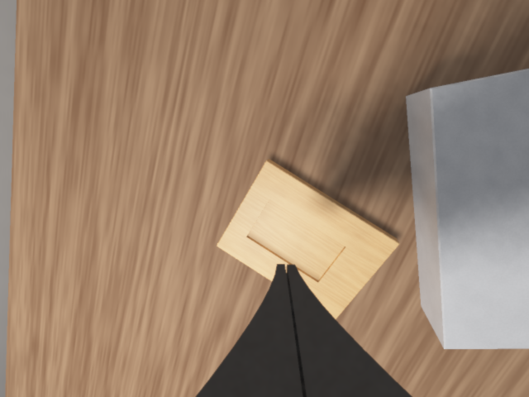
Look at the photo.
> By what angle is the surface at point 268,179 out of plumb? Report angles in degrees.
Roughly 90°
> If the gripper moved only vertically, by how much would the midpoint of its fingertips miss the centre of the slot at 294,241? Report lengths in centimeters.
Roughly 0.9 centimeters
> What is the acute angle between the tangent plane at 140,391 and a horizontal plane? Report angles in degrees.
Roughly 0°
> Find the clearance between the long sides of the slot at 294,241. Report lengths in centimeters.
Roughly 3.6 centimeters
